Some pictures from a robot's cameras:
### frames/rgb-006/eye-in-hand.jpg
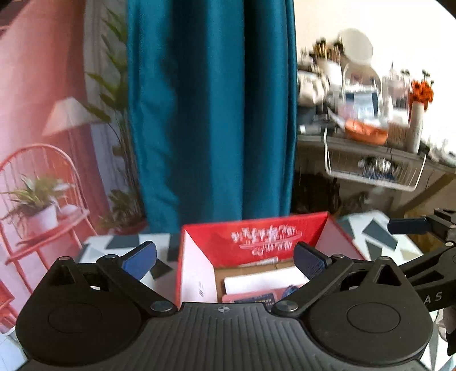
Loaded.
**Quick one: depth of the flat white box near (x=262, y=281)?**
The camera is 15.9 in from the flat white box near (x=262, y=281).

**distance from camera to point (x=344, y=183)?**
I'd estimate 42.3 in.

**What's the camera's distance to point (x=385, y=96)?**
Its depth is about 25.9 in.

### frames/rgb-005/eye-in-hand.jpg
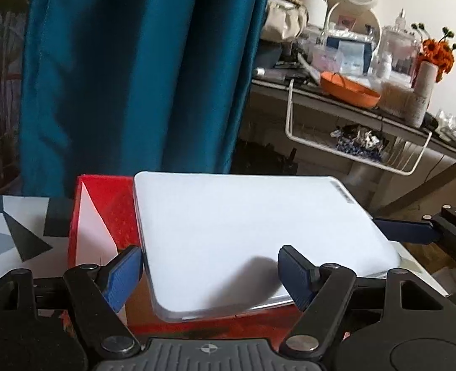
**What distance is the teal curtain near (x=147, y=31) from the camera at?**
About 14.9 in.

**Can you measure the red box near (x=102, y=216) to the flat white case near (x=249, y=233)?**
Looks like 11.0 in.

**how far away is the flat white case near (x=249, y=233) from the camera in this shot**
It's about 6.8 in away.

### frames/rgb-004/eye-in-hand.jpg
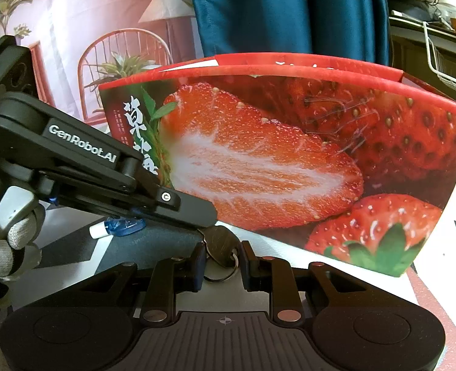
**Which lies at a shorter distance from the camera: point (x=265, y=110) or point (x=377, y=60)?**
Point (x=265, y=110) is in front.

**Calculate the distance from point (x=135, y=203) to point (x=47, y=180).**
About 2.2 in apart.

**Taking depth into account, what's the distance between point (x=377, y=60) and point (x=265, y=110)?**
roughly 17.9 in

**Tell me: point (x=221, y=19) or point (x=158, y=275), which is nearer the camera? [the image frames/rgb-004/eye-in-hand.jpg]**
point (x=158, y=275)

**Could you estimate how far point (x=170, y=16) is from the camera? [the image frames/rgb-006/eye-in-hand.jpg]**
Roughly 11.1 in from the viewpoint.

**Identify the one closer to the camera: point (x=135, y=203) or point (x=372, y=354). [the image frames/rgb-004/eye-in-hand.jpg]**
Point (x=372, y=354) is closer.

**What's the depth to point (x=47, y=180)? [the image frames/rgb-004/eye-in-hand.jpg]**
3.9 in or so.

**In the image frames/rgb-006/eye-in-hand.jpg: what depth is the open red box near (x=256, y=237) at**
The camera is 16.6 in from the open red box near (x=256, y=237).

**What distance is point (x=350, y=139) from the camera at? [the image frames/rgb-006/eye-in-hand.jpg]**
It's about 21.3 in away.

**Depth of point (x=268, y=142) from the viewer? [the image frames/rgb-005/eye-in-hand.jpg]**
Maybe 48.3 in.

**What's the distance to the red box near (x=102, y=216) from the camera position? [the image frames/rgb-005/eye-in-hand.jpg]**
Around 15.3 in.

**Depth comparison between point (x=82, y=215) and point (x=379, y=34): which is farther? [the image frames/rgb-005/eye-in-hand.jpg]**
Point (x=379, y=34) is more distant.

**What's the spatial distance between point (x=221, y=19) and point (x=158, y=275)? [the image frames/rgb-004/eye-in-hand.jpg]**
It comes to 20.4 in.

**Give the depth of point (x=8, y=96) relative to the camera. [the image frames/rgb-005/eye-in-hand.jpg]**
Estimated at 31.8 in.

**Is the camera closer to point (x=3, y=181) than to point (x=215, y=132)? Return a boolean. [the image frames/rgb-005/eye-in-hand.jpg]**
false

